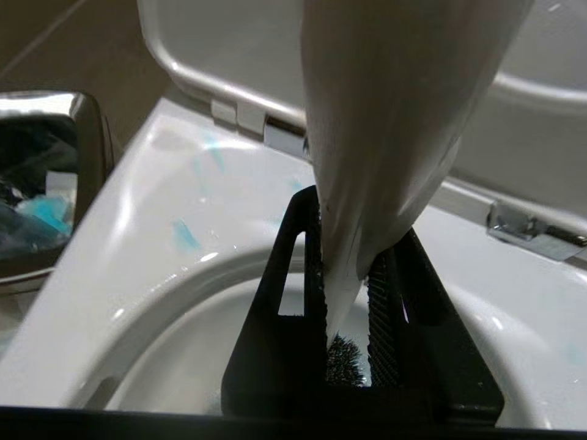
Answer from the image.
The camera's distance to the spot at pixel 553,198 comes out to 0.232 m.
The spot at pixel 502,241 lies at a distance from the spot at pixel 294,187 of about 0.152 m.
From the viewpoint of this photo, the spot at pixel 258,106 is 0.257 m away.
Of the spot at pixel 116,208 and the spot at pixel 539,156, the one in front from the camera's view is the spot at pixel 539,156.
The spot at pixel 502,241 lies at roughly 0.272 m from the camera.
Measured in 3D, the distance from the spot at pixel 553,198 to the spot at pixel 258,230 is 0.185 m.
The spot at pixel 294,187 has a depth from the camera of 0.277 m.
